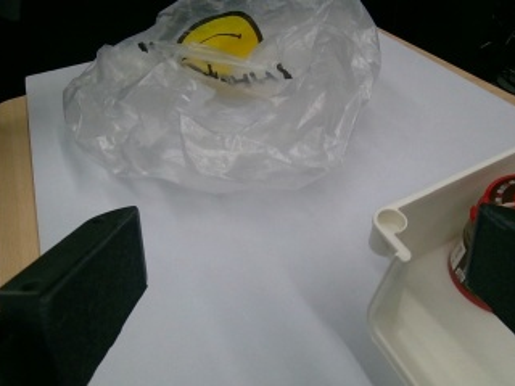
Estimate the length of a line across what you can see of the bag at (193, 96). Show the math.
Actual span ~ 30.2 cm
Endpoints: (63, 96), (369, 96)
Apparent span = 369 - 63 = 306 px
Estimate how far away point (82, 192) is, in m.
0.337
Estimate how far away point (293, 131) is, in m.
0.298
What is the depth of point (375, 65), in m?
0.350
